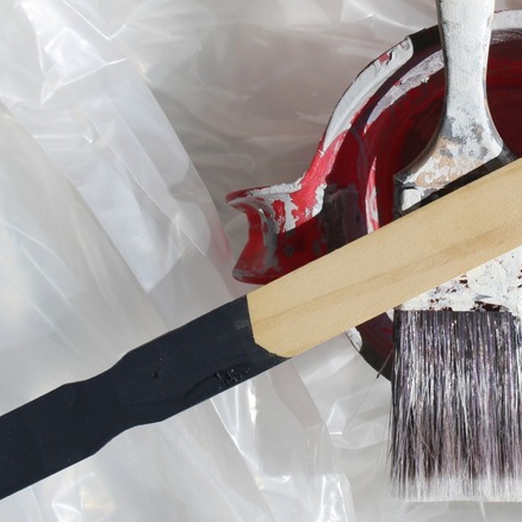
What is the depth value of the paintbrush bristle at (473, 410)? Somewhere near 47.8 centimeters.
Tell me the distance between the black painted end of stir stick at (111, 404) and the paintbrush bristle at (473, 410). The distance is about 13.1 centimeters.
